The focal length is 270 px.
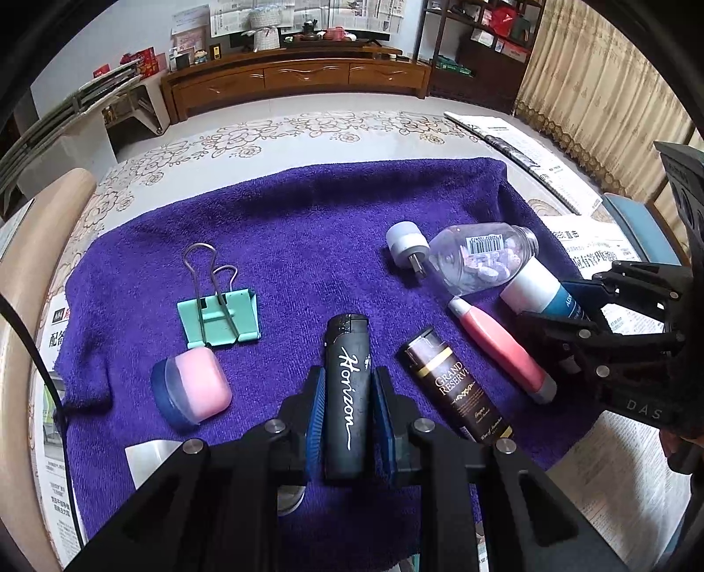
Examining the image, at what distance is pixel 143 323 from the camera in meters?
0.133

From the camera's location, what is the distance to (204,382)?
4.17 inches

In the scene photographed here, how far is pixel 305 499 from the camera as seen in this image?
99 mm

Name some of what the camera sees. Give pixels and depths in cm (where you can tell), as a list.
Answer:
- white block [147,457]: 7.8 cm
- grey plug [407,244]: 14.9 cm
- pink pen-like tube [501,347]: 13.0 cm
- pill bottle [479,259]: 13.8 cm
- white ring [288,493]
- purple towel [308,219]: 17.8 cm

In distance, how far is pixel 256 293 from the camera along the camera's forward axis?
14.9 centimetres

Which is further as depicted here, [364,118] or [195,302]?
[364,118]

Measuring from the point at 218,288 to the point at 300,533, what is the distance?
139 millimetres

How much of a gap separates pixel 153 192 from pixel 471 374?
31.7 centimetres

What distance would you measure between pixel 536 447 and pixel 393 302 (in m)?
0.123

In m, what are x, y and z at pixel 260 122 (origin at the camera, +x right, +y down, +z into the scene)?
(-0.114, -0.243, 0.283)

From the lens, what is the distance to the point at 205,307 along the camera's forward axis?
0.123 metres

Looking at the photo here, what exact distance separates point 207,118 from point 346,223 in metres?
1.767

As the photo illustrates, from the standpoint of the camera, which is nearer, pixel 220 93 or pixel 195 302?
pixel 195 302

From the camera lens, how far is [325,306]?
14.8cm

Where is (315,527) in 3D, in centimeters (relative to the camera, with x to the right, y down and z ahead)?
(-1.4, 9.9, 9.1)

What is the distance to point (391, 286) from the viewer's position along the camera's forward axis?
0.158m

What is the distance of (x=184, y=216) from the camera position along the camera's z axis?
0.146m

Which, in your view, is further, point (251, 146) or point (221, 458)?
point (251, 146)
